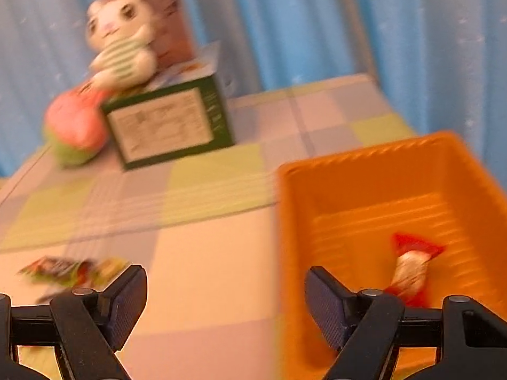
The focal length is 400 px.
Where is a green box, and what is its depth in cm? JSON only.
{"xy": [172, 118], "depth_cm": 62.9}
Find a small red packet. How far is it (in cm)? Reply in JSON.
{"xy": [414, 251], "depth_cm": 31.8}
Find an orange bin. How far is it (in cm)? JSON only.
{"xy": [343, 205], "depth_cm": 44.0}
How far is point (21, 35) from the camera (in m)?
1.051
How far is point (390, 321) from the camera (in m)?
0.078
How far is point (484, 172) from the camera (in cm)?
33.2
